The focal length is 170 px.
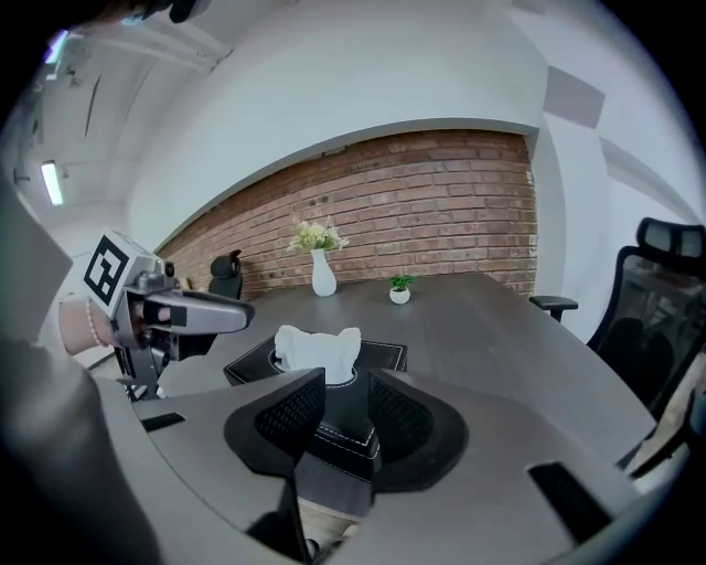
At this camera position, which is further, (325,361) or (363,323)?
(363,323)

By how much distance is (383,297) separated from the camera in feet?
1.957

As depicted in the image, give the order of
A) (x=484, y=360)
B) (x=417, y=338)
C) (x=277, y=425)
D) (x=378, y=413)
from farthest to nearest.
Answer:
(x=417, y=338), (x=484, y=360), (x=378, y=413), (x=277, y=425)

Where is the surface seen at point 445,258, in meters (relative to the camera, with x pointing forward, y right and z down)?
(0.717, 0.443, -0.135)

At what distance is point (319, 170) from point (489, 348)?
0.959 metres

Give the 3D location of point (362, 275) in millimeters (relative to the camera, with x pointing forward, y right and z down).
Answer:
(850, 58, -62)

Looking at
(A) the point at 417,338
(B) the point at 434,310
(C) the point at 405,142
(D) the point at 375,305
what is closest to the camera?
(A) the point at 417,338

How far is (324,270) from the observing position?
0.694 meters

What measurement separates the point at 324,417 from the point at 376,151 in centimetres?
92.1

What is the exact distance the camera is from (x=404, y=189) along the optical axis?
0.674 metres

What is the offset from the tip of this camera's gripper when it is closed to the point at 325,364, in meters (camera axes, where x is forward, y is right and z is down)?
(0.062, -0.020, 0.030)

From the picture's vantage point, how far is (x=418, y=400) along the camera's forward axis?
0.064 m

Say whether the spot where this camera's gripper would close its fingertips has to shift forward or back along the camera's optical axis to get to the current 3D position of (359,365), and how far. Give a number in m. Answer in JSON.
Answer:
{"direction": "forward", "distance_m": 0.061}

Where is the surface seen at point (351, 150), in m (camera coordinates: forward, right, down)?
(0.669, 0.002, -0.659)

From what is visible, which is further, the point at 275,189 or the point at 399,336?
the point at 275,189

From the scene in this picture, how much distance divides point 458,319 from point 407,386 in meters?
0.381

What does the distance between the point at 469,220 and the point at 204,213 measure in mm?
1780

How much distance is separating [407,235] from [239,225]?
1.048 m

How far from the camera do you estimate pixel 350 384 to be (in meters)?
0.145

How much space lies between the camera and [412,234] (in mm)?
728

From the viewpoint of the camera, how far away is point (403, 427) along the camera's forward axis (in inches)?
2.68

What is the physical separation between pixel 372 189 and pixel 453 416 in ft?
2.744

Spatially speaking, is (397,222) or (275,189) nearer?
(397,222)

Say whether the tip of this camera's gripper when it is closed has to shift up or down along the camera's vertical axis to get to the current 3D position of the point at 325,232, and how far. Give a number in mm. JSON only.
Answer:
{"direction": "up", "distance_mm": 276}

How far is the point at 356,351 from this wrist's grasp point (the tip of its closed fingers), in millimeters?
71

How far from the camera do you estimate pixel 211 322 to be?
0.445 ft

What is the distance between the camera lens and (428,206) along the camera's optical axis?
67.0cm
